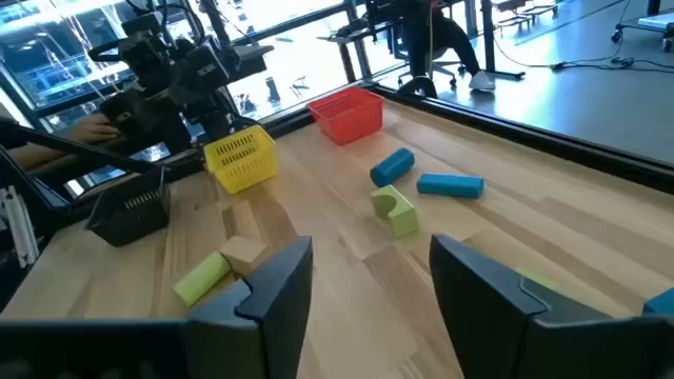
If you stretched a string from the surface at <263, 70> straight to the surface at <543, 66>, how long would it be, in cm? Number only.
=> 293.9
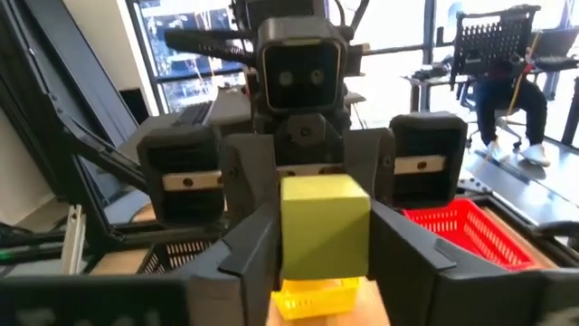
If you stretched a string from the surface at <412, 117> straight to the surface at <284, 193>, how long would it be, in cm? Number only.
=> 10.4
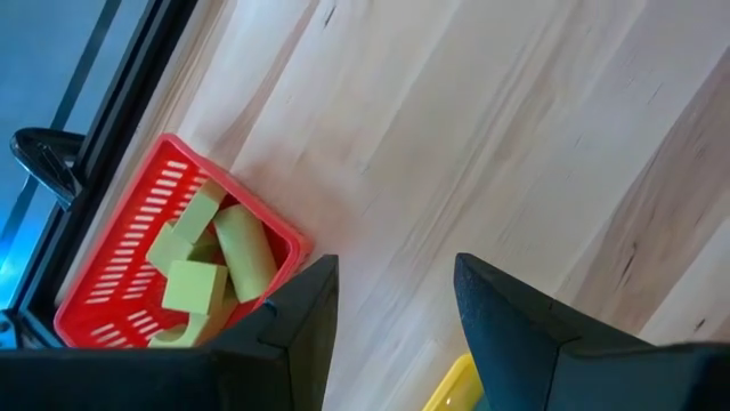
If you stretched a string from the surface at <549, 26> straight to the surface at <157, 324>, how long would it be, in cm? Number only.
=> 33.1
